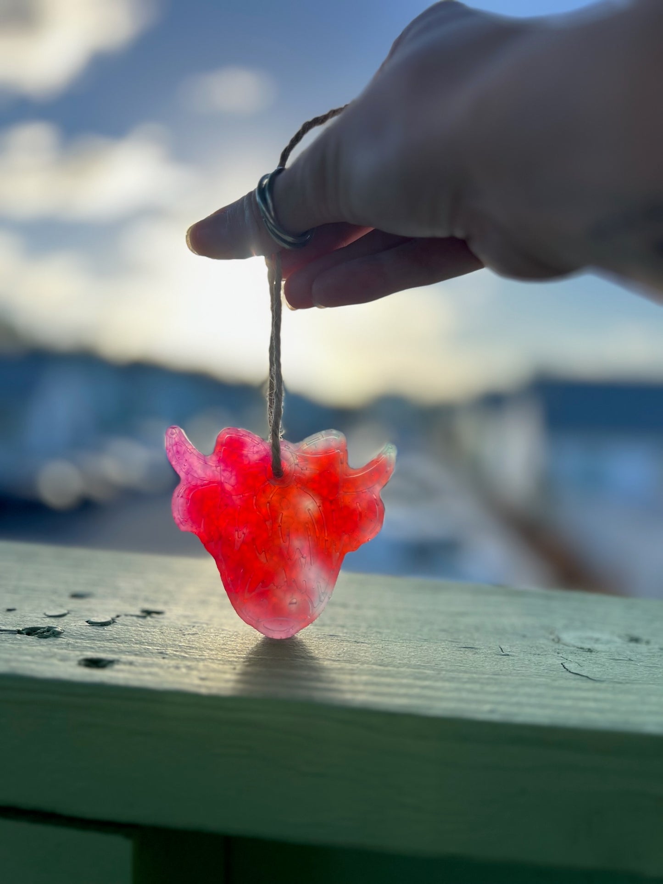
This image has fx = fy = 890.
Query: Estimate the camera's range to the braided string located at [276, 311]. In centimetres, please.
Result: approx. 25.3 centimetres
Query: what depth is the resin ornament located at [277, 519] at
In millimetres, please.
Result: approx. 252 millimetres
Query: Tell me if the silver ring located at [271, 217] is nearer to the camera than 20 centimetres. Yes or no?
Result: no
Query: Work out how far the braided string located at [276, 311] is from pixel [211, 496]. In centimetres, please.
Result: approx. 5.6 centimetres
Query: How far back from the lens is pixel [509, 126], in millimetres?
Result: approx. 190 millimetres
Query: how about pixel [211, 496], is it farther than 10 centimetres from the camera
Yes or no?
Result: yes
